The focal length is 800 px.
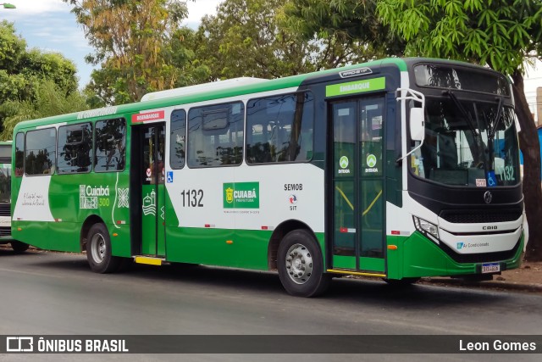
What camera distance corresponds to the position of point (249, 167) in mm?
12672

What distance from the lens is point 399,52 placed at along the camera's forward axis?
1628 cm

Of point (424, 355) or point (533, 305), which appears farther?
point (533, 305)

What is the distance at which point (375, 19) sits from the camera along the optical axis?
15719 millimetres

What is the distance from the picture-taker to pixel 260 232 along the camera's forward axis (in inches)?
491

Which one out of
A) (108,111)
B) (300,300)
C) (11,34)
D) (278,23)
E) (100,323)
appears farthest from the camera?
(11,34)

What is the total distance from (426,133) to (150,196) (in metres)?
6.24

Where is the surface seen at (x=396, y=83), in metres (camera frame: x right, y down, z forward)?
(1.65, -1.28, 10.54)

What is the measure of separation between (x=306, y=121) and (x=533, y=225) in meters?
6.02

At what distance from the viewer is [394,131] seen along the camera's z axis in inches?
414

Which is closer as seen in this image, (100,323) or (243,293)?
(100,323)

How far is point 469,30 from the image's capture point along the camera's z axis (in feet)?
41.3

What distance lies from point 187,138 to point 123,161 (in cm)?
210

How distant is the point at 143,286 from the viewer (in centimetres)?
1390

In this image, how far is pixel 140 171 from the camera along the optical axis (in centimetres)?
1527

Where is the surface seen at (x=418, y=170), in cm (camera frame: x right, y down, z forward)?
(191, -13, 1038)

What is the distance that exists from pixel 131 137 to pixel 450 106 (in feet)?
22.4

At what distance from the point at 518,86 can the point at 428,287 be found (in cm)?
500

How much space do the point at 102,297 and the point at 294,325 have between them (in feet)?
13.1

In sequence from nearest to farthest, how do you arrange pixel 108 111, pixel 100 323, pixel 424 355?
pixel 424 355, pixel 100 323, pixel 108 111

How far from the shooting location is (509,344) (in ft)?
26.8

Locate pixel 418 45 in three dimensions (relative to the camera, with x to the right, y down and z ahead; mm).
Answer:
(2433, -2231, 13211)
